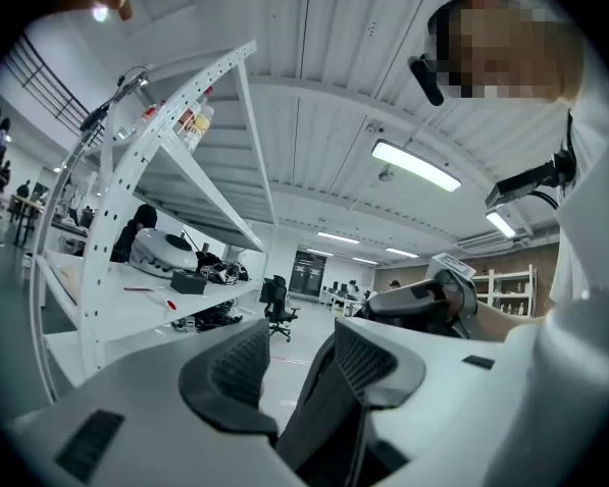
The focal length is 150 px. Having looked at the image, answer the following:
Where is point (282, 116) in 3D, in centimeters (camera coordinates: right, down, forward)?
(-25.9, -150.8, 152.2)

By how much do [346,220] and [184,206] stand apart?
373.3cm

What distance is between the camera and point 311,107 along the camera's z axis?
1.36m

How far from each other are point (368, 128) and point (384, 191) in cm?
133.0

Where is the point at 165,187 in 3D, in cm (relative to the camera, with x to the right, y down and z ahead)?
(-61.3, -25.2, 52.3)

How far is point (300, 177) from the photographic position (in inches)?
106.68

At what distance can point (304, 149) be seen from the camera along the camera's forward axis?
2008 mm

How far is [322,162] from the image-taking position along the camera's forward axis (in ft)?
7.26

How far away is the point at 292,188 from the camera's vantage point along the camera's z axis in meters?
3.01

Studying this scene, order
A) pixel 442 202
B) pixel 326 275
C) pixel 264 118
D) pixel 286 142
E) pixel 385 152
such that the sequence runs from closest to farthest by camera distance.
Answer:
pixel 385 152 < pixel 264 118 < pixel 286 142 < pixel 442 202 < pixel 326 275

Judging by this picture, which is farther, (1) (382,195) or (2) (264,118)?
(1) (382,195)

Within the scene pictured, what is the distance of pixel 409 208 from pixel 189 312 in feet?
12.02

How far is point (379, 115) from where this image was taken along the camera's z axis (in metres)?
1.10

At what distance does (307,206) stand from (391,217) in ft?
6.46

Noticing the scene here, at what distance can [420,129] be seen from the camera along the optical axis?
1.07 m

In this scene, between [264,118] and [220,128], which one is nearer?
[220,128]

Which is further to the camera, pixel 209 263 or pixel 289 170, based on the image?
pixel 289 170

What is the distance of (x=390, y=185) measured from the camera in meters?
2.36

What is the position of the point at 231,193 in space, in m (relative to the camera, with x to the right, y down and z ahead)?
(-0.737, -0.513, 1.427)

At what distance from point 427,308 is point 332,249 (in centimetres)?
494.4

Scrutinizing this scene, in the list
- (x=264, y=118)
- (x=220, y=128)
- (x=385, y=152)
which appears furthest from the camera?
(x=264, y=118)

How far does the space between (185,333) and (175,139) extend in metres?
1.11

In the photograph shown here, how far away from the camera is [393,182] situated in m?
2.26
